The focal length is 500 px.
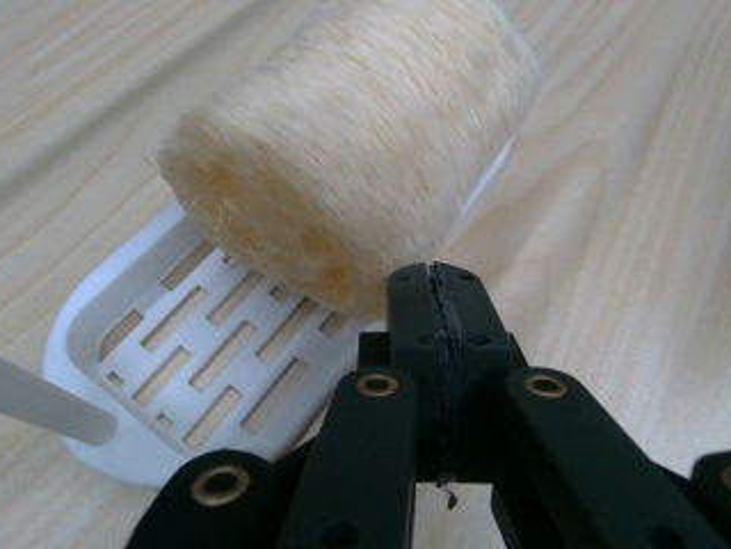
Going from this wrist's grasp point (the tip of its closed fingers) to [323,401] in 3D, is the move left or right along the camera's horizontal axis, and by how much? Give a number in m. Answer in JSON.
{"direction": "left", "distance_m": 0.026}

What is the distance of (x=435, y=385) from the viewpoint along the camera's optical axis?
7.6 cm

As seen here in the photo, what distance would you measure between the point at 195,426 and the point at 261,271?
0.142 ft

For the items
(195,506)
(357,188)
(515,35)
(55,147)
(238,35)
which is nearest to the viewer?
(195,506)

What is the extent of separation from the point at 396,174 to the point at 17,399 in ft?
0.256

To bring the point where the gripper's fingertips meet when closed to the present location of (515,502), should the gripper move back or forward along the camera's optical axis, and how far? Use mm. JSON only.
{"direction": "back", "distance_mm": 42}

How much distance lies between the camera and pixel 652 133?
17.8 cm

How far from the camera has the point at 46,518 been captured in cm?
11.8

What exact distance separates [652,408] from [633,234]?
5.7 centimetres

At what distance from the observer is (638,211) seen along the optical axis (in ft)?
0.532

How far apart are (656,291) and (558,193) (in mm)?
44

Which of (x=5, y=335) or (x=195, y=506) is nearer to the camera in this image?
(x=195, y=506)

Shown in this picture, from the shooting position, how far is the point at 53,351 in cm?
12.0

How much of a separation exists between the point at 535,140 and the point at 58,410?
163 millimetres

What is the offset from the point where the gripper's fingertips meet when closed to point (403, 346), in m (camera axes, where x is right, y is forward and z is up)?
(-0.009, -0.036, -0.005)

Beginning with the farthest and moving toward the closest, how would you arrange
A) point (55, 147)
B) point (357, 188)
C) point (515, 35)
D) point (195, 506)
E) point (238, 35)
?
point (238, 35)
point (55, 147)
point (515, 35)
point (357, 188)
point (195, 506)

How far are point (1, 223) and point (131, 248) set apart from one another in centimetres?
5.3

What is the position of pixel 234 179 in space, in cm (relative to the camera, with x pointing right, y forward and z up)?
(-2.7, 10.4, 2.0)

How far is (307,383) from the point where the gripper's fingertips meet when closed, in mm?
43

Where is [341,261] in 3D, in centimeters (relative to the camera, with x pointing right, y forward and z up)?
(-0.5, 11.1, 0.3)

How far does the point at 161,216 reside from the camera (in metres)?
0.144

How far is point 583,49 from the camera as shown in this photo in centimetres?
20.0

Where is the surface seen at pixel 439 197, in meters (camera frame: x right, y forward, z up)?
(0.017, 0.110, 0.017)

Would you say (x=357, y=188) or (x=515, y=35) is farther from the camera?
(x=515, y=35)

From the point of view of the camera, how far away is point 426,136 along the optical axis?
104mm

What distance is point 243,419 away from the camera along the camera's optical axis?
0.129 meters

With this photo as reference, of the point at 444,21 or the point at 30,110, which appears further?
the point at 30,110
